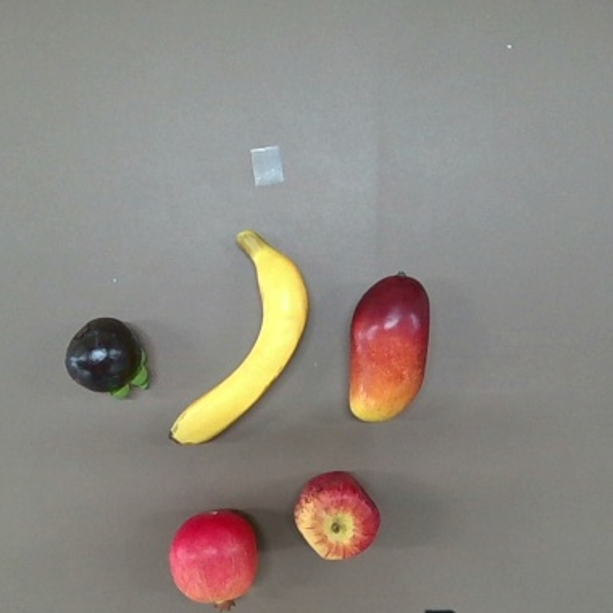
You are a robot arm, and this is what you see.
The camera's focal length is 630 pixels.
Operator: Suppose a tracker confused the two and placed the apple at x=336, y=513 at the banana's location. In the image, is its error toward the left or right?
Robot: left
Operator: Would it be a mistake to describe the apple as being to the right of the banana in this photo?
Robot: no
